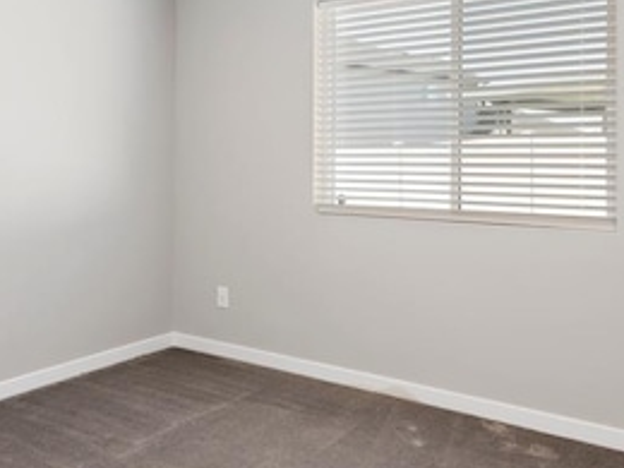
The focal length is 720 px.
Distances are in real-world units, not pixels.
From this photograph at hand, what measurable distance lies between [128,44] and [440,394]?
2566 mm

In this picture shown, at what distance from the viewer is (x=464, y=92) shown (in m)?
3.51

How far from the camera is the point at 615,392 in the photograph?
3242 millimetres

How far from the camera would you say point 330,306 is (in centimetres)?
398

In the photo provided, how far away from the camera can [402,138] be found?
3.74 m

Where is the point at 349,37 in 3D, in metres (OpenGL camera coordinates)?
(0.19, 1.08, -3.88)

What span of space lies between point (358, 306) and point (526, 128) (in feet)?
4.08

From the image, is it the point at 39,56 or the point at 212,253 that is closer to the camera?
the point at 39,56

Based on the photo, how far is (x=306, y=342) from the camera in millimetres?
4079

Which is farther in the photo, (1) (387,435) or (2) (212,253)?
(2) (212,253)

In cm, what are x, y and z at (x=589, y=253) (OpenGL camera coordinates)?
(116, -6, -324)

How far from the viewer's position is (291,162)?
159 inches

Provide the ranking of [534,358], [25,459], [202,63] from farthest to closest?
[202,63]
[534,358]
[25,459]

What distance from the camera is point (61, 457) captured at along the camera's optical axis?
9.63 ft

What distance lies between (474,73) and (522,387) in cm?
146

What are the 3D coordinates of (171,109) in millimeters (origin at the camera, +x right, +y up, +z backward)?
(-898, 796, -4445)

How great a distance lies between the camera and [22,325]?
3645mm

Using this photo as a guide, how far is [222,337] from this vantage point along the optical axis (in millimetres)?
4401

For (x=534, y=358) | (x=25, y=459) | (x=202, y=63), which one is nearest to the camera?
(x=25, y=459)

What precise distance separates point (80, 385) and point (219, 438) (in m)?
1.02

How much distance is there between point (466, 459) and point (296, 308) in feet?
4.35

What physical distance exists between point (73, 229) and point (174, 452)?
1443 millimetres

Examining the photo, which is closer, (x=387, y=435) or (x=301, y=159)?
(x=387, y=435)
